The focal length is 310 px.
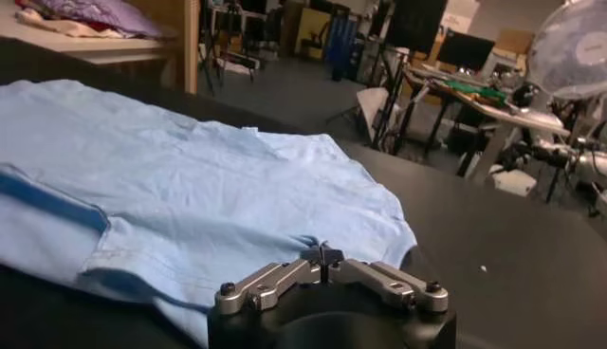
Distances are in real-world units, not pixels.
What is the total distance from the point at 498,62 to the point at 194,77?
4883mm

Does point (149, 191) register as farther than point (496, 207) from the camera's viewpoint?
No

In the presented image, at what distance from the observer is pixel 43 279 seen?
208 millimetres

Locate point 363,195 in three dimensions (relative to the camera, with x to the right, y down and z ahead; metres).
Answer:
(0.073, 0.021, 0.394)

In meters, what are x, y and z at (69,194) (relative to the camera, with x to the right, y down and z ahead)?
(-0.203, 0.013, 0.266)

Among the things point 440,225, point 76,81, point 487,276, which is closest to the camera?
point 487,276

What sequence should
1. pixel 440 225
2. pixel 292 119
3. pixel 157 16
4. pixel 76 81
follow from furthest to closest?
pixel 292 119 > pixel 157 16 > pixel 76 81 > pixel 440 225

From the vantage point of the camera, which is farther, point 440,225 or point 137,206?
point 440,225

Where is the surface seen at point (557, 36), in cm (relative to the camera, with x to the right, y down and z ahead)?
(94.7, -53.8, 116.5)

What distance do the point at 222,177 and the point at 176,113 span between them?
0.210 m

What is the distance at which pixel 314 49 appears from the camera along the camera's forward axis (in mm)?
7028

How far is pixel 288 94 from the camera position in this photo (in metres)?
4.080

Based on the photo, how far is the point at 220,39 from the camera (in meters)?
4.755

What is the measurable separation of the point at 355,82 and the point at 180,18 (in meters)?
4.944

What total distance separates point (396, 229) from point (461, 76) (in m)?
3.351

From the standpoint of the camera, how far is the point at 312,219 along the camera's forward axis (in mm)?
329

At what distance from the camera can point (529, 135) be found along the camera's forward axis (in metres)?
1.588

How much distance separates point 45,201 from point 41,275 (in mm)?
79

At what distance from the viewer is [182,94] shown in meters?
0.586

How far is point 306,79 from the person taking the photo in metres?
5.194

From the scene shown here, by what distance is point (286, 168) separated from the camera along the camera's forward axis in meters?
0.418

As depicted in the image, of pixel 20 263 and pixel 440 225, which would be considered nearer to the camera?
pixel 20 263

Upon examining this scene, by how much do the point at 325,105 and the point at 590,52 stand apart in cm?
299.2
